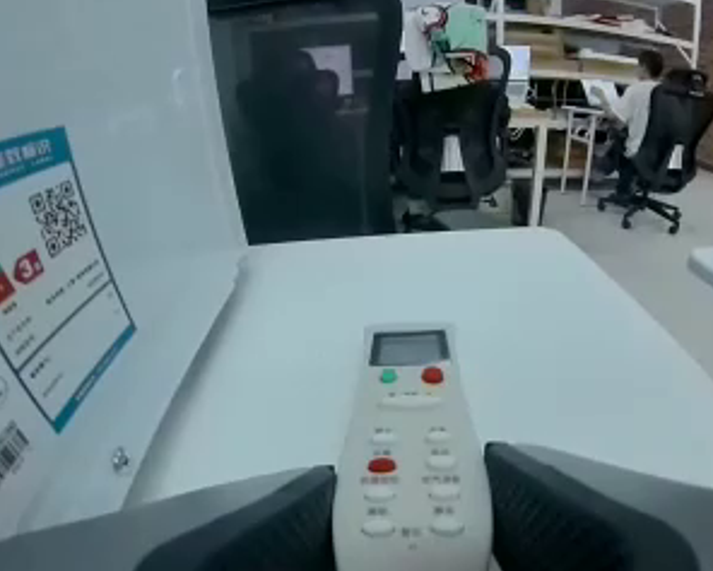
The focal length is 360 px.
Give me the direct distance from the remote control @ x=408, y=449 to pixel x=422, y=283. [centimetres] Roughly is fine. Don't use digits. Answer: fourteen centimetres
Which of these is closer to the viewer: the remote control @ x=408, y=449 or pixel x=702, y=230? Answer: the remote control @ x=408, y=449
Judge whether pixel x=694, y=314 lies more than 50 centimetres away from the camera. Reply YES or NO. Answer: YES
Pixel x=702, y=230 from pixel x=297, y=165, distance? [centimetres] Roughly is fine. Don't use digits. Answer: three hundred one centimetres
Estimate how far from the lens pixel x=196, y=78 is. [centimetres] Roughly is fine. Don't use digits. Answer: seventeen centimetres
